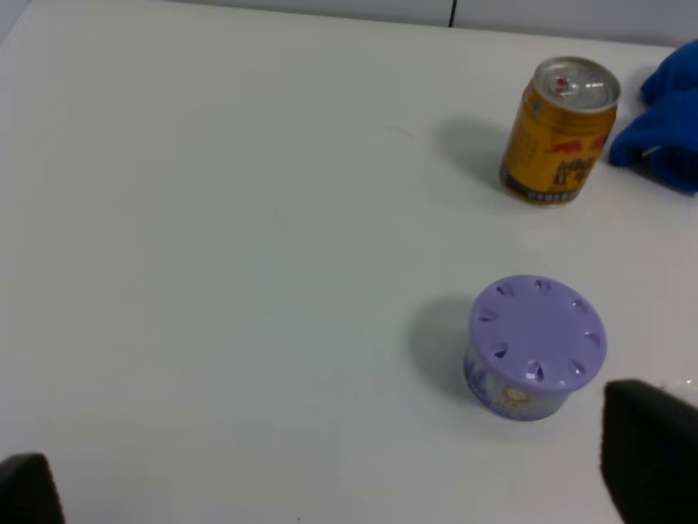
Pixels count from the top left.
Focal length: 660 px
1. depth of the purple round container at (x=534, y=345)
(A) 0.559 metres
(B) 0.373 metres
B
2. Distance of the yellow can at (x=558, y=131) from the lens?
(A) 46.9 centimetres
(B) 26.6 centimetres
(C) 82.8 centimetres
A
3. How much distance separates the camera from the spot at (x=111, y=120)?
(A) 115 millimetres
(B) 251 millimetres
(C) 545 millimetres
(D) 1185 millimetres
C
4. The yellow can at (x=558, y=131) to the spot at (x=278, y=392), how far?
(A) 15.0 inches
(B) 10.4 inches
B
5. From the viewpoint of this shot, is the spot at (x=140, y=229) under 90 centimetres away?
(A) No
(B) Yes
B
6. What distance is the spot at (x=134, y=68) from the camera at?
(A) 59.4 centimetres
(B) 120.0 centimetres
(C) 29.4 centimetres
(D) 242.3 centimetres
A
